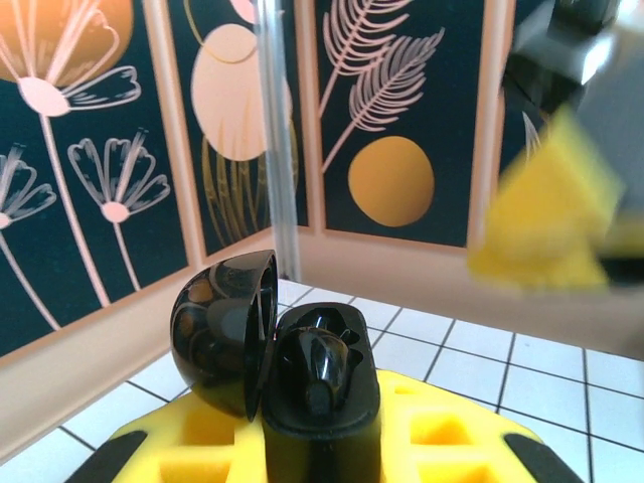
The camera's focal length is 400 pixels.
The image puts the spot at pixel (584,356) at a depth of 60.6 cm.
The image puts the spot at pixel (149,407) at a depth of 55.1 cm.
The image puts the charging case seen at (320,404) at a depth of 6.0 cm.
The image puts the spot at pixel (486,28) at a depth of 61.7 cm.
